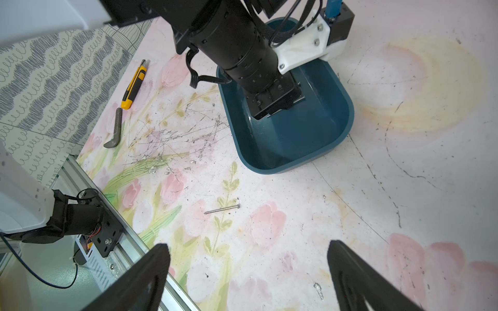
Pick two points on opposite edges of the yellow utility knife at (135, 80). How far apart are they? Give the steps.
Real size: about 14.9 cm
Endpoints: (123, 109), (144, 63)
Size in the image = sqrt((144 - 123)^2 + (109 - 63)^2) = 51 px
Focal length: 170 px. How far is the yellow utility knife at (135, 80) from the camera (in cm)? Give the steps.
Distance from the camera = focal length * real size / size in the image = 170 * 14.9 / 51 = 49.7 cm
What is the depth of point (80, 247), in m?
0.438
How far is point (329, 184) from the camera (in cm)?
26.2
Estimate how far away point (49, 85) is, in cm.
50.2
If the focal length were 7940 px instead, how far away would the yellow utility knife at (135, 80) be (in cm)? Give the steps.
Distance from the camera = focal length * real size / size in the image = 7940 * 14.9 / 51 = 2319.7 cm
